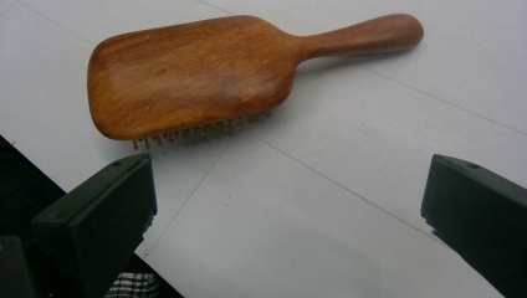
**Question:** To move the handle farther from the frame's centre, would a left or right pan of the camera help?
**Answer:** left

**Question:** Cutting the photo along a vertical line between the handle and the hairbrush, which half, right or left, would the hairbrush end up in?
**Answer:** left

